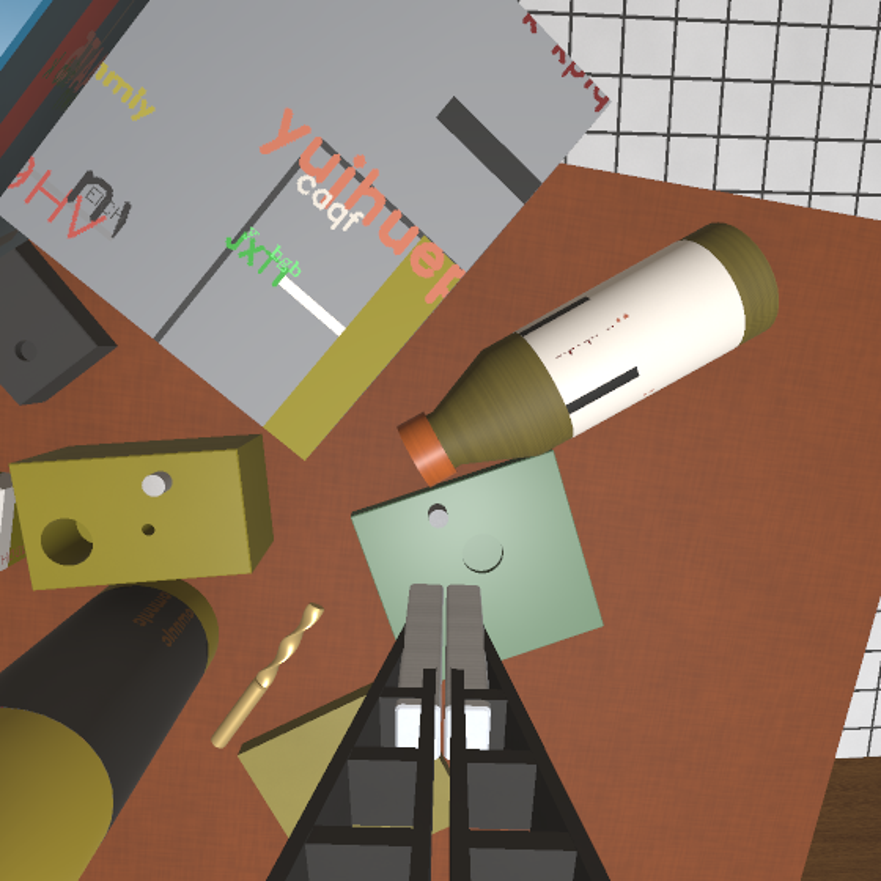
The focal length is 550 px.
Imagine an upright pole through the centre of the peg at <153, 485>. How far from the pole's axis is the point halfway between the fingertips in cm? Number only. 10.6
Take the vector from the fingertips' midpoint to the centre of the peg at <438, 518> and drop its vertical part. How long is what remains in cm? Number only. 1.4
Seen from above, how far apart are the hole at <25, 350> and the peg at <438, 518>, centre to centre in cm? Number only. 18.7
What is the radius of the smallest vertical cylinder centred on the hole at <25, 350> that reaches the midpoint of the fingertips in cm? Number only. 17.6
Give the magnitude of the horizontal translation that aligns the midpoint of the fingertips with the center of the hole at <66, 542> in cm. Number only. 14.4
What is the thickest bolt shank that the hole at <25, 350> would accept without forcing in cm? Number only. 0.9
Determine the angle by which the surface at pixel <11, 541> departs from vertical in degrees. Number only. 0
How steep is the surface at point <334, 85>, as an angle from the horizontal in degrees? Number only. 0
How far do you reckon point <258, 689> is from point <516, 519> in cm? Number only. 15.1
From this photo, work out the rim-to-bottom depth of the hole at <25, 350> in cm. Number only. 0.4
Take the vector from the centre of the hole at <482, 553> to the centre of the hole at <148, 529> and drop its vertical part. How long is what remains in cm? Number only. 14.2
